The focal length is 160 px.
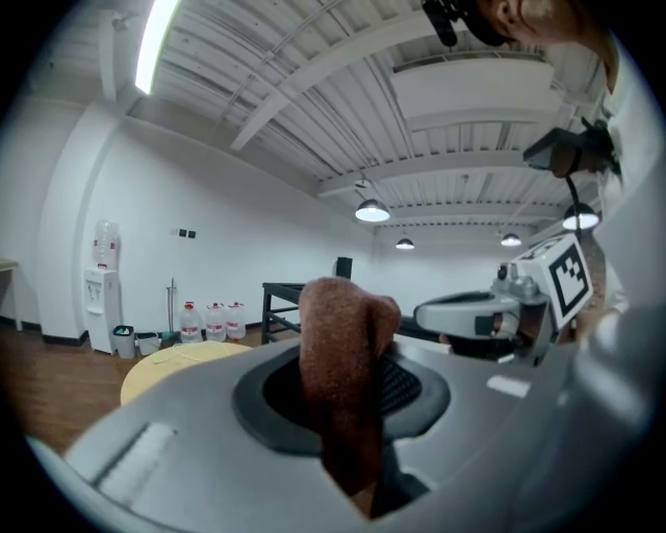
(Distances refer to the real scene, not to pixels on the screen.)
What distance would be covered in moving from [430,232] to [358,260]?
6.291ft

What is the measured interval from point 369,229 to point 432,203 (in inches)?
65.59

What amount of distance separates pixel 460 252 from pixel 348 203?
9.160 ft

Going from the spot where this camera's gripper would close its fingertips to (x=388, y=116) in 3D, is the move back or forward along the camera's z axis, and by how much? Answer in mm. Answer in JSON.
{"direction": "forward", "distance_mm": 1077}

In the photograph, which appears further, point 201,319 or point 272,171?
point 272,171

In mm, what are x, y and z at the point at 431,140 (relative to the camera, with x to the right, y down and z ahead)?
(1096, -1316, 1347)

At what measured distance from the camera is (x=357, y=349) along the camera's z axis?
0.07 m

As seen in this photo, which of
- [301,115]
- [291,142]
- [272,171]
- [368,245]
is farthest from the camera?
[368,245]

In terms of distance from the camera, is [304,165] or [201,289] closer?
[201,289]

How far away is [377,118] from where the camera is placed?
1241 mm

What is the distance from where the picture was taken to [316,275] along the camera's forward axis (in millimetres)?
2676

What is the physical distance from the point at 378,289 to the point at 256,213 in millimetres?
3291

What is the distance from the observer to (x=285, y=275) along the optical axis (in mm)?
2246

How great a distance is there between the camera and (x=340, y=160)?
2005mm

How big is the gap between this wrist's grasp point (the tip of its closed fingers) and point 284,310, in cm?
109.5

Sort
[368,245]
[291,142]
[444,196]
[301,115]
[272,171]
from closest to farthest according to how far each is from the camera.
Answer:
[301,115] < [291,142] < [272,171] < [444,196] < [368,245]

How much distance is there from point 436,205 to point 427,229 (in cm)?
98.9

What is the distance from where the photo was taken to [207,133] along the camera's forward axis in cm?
126.0

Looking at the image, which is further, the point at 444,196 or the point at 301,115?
the point at 444,196

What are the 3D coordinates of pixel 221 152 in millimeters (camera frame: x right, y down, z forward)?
(-1374, -1282, 1463)

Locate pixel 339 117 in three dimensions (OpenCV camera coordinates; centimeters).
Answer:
(6.3, -142.3, 127.9)

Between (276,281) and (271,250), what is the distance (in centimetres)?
44.7

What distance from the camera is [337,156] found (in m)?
1.92

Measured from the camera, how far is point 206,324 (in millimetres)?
1421

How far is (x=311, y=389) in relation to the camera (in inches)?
2.80

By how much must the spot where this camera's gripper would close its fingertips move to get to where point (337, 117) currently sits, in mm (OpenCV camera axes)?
(34, -1477, 1170)

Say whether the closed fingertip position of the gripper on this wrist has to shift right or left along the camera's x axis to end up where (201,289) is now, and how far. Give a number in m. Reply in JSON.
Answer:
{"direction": "left", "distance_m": 1.487}
